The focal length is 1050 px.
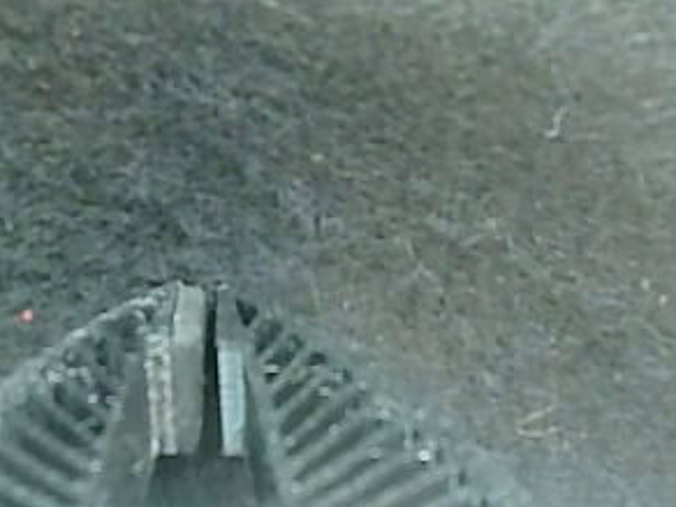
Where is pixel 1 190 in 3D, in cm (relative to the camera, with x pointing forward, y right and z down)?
(11.2, -3.7, -0.7)

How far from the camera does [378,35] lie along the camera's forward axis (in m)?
0.100

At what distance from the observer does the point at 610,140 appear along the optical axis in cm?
10.6

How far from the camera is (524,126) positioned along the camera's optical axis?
10.5cm

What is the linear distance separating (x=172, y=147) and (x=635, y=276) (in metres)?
0.052

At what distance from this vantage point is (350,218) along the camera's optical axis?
0.343 ft

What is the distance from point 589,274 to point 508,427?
2.0 centimetres

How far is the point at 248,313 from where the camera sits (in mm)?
112

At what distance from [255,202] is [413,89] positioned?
0.74 inches

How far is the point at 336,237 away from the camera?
10.5 centimetres

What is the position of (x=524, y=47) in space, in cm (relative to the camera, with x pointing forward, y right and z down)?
(10.2, 1.8, -2.0)

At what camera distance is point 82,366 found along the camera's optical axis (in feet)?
0.339

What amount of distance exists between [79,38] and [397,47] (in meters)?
0.035

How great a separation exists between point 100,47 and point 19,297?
0.029 meters

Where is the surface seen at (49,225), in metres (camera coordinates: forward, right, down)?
(0.112, -0.031, -0.003)

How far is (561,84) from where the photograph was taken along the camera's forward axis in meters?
0.104

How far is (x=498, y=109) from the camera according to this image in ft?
0.340

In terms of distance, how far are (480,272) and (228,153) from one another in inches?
1.10
